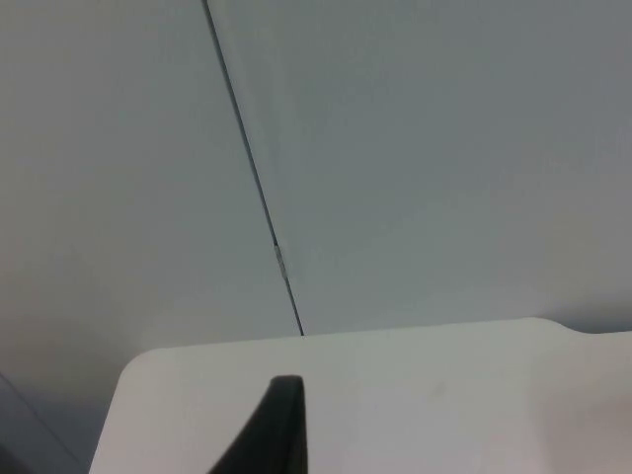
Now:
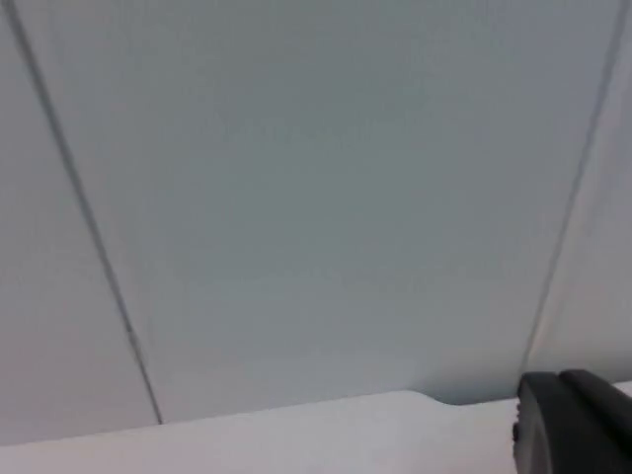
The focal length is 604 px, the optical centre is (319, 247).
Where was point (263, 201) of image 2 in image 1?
[392, 122]
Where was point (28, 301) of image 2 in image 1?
[194, 215]
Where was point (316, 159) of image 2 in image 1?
[442, 77]
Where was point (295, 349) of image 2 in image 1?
[424, 270]
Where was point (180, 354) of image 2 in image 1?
[318, 269]
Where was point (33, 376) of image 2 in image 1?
[198, 284]
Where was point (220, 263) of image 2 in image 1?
[353, 182]
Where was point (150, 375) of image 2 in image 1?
[293, 289]
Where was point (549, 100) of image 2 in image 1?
out of view
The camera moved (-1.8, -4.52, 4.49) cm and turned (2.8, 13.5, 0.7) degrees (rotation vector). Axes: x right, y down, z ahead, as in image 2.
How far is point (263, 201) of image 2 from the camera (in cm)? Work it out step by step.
Match in image 1: (392, 122)
Lens distortion: small
Corrected for the turn = (392, 122) rotated by (-2.8, -13.5, -0.7) degrees = (248, 153)
Shift in y = 153 - 201 = -48 px
Pixels from centre = 153 - 247 = -94 px
Depth = (focal length * move down - pixels from centre * move ahead) / shift = (604 * (-4.52) - (-94) * 4.49) / (-48) = (-2730.08 - (-422.06)) / (-48) = -2308.02 / (-48) = 48.1 cm
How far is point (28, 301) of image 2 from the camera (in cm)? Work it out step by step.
Match in image 1: (194, 215)
Lens distortion: small
Corrected for the turn = (194, 215) rotated by (-2.8, -13.5, -0.7) degrees = (35, 246)
Shift in y = 246 - 301 = -55 px
Pixels from centre = 246 - 247 = -1 px
Depth = (focal length * move down - pixels from centre * move ahead) / shift = (604 * (-4.52) - (-1) * 4.49) / (-55) = (-2730.08 - (-4.49)) / (-55) = -2725.59 / (-55) = 49.6 cm
